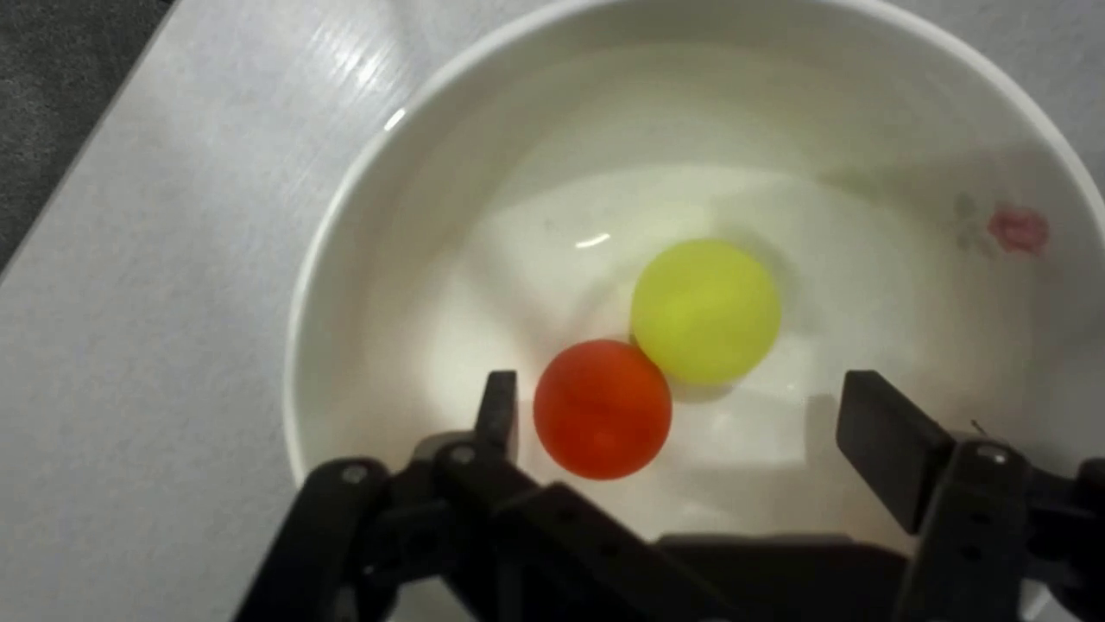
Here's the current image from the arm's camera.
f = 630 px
Which one is more in the foreground, the yellow ball near (707,312) or the white bowl? Answer: It looks like the white bowl is nearer.
From this photo, how wide is the orange-red ball near (601,409) (cm)? Answer: 3.9 cm or so.
What's the distance to the orange-red ball near (601,409) from the camera position (cm)? Answer: The depth is 17.0 cm.
